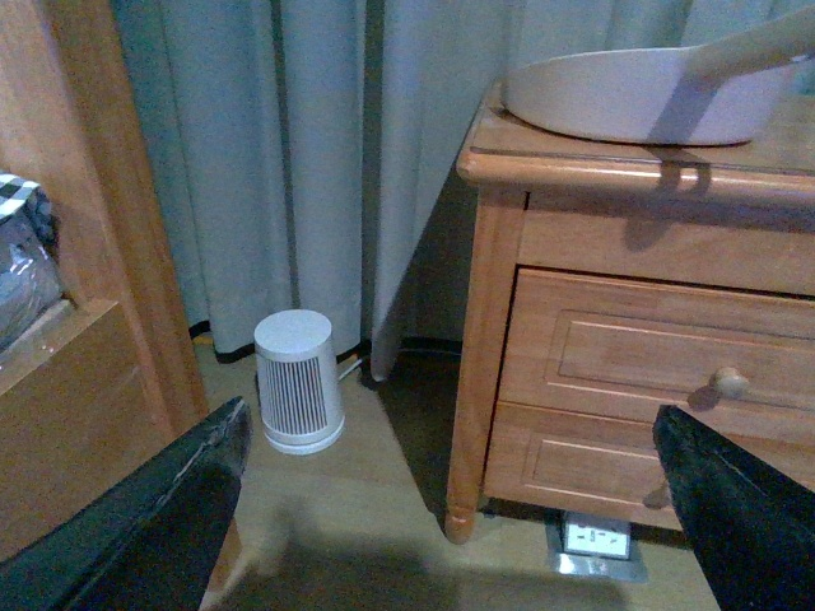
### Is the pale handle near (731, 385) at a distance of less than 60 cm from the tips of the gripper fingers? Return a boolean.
true

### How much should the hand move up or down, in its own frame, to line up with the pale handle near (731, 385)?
18.4 cm down

